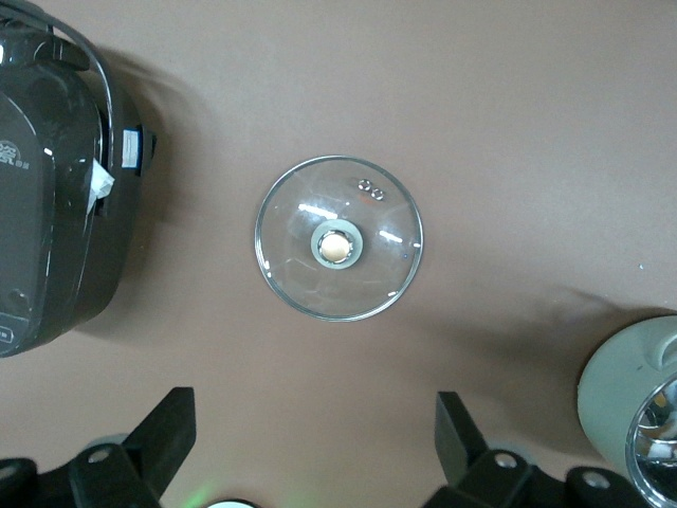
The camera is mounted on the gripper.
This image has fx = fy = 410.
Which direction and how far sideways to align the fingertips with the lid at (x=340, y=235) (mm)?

Best guess: 7mm right.

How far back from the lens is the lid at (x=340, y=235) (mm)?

About 543mm.

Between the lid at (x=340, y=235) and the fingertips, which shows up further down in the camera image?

The fingertips are further down in the camera image.

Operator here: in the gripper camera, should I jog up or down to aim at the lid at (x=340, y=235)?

Shift up.

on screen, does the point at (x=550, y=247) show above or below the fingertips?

The point at (x=550, y=247) appears above the fingertips in the picture.

